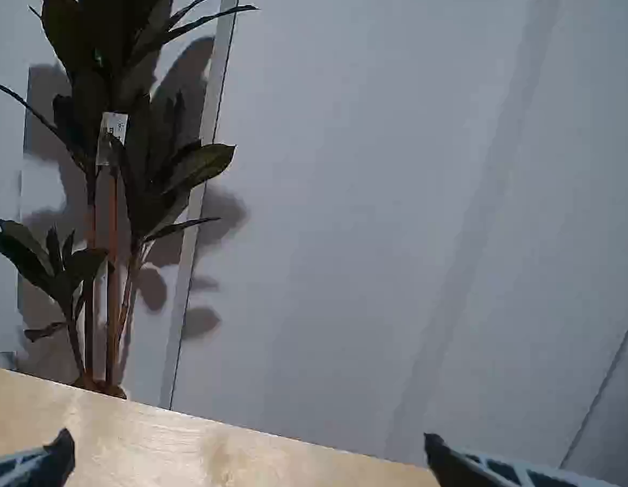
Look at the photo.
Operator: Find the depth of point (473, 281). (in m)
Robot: 1.45
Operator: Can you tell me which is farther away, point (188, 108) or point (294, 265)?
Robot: point (294, 265)
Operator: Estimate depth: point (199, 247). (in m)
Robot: 1.66
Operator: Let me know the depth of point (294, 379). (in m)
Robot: 1.76
